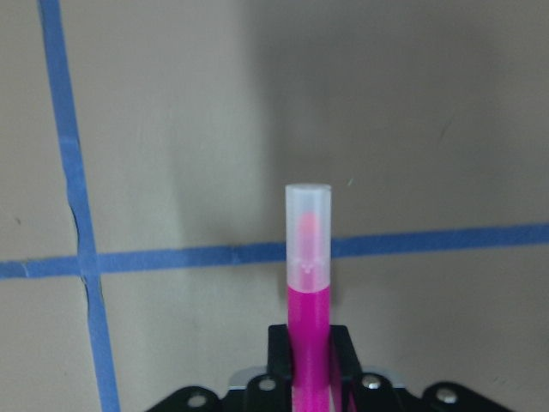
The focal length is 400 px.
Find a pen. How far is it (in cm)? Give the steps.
Location: (307, 201)
Endpoints: (288, 298), (328, 298)
Apparent size = 328 − 288 = 40 px
Physical size ≈ 1.5 cm
Distance from the camera = focal length × physical size / apparent size = 400 × 1.5 / 40 = 15.0 cm
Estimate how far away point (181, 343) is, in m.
0.202
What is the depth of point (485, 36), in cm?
17.3
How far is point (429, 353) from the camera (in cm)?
19.9
